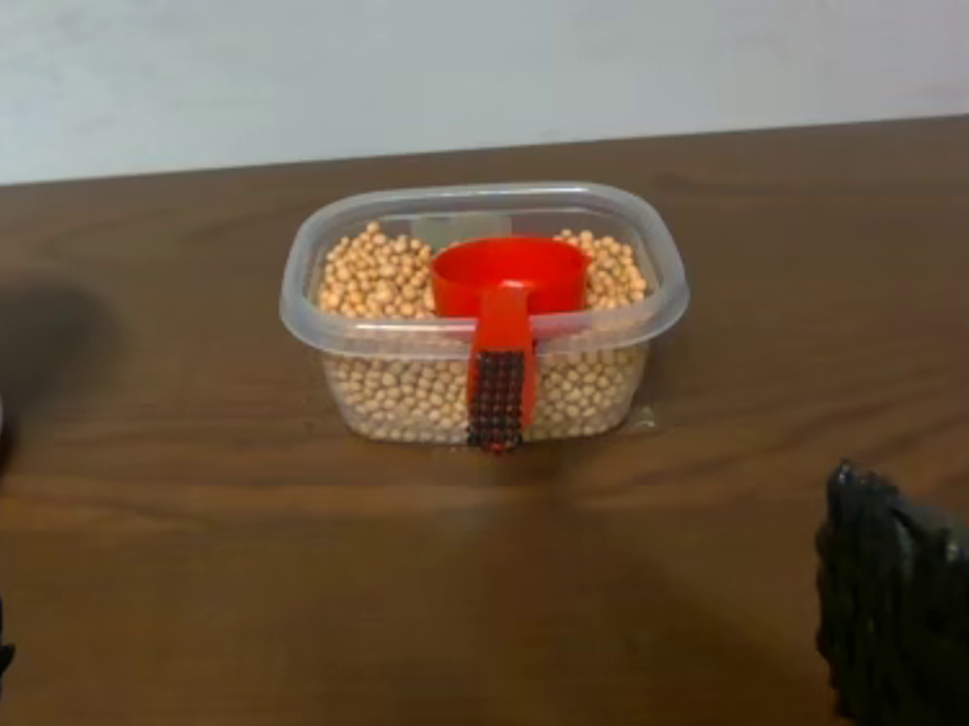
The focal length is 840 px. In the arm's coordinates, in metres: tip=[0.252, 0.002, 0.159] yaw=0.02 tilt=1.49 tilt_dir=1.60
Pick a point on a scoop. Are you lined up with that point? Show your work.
Scoop: at (502, 277)
Spot straight below the gripper: below the picture
Gap right in the picture ≈ 0.045 m
Gap up in the picture ≈ 0.245 m
Picture right, in the arm's axes = (cos(yaw), sin(yaw)) = (cos(0.02), sin(0.02)) = (1.000, 0.020)
Picture up, in the arm's axes = (-sin(yaw), cos(yaw)) = (-0.020, 1.000)
Move = gap right × picture right + gap up × picture up = 0.045 × (1.000, 0.020) + 0.245 × (-0.020, 1.000) = (0.040, 0.246) m
Goal = tip + move = (0.252, 0.002) + (0.040, 0.246) = (0.292, 0.248) m
Length of the move = √(0.040² + 0.246²) = 0.249 m
Lined up (within 0.02 m)? 0.249 ≥ 0.02, so no
